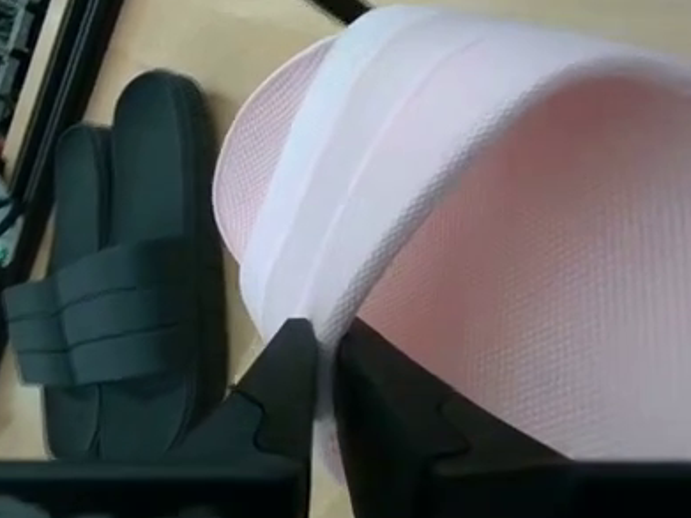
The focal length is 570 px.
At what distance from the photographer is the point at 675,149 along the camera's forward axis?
145 mm

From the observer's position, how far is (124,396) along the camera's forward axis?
1.005 ft

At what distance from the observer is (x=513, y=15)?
22.4 centimetres

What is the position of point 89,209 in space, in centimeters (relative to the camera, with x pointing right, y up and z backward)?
(-17.2, 3.3, -36.1)

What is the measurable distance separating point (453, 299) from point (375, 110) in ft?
0.200

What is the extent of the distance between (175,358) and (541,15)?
8.53 inches

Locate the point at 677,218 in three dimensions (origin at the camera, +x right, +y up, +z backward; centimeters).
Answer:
(8.0, 1.0, -15.1)

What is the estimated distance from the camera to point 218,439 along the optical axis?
0.199 feet

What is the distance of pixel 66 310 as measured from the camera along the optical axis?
30.2cm

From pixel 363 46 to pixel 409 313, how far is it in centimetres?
7.2

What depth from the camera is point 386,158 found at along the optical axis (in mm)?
120

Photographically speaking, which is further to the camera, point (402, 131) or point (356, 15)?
point (356, 15)

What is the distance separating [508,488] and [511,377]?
121 millimetres

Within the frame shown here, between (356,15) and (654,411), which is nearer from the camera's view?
(654,411)

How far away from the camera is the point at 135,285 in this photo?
0.272 m

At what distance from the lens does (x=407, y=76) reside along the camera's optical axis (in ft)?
0.408

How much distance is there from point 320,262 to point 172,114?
229 millimetres

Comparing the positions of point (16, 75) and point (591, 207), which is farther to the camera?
point (16, 75)

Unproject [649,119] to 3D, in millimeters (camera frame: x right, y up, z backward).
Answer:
(71, 33, -144)

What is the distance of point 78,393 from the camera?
346 mm

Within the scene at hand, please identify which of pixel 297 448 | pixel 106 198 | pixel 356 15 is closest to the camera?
pixel 297 448

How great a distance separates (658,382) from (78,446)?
1.057ft

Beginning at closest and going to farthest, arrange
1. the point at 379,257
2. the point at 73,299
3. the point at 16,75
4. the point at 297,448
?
the point at 297,448 → the point at 379,257 → the point at 73,299 → the point at 16,75
